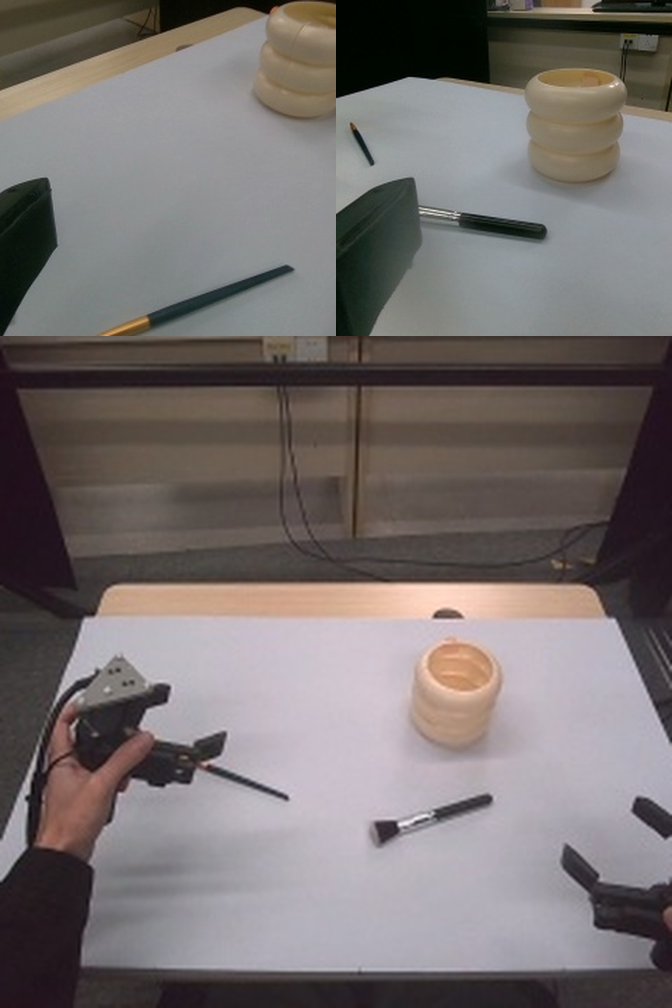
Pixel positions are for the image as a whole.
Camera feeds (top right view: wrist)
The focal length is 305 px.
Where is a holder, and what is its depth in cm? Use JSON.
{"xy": [576, 126], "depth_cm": 28.6}
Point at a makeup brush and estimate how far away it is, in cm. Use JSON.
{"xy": [489, 224], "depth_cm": 25.2}
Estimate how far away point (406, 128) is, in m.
0.453
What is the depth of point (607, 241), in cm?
24.4
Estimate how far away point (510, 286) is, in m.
0.209
